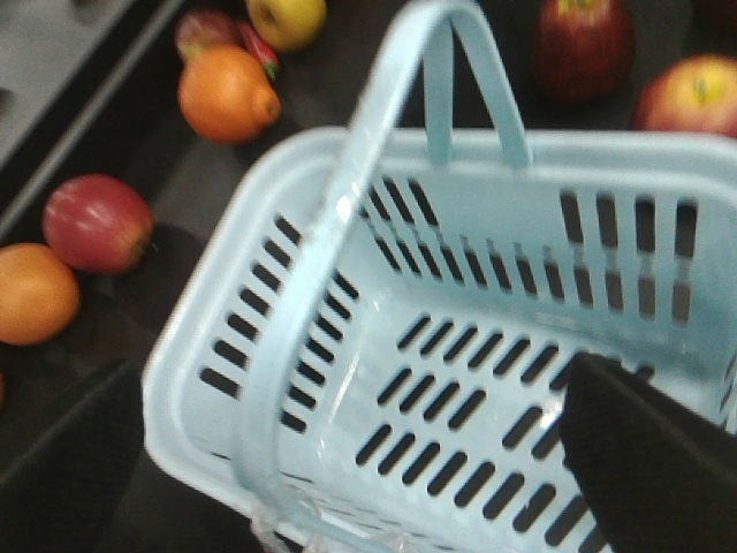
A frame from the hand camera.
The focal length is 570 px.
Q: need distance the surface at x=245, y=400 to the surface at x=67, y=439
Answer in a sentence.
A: The 3D distance between the surface at x=245, y=400 and the surface at x=67, y=439 comes to 7.0 centimeters.
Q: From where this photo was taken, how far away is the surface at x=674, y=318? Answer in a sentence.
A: Along the camera's viewing axis, the surface at x=674, y=318 is 32.2 centimeters out.
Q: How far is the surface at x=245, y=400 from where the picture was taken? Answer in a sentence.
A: The distance between the camera and the surface at x=245, y=400 comes out to 15.2 centimeters.
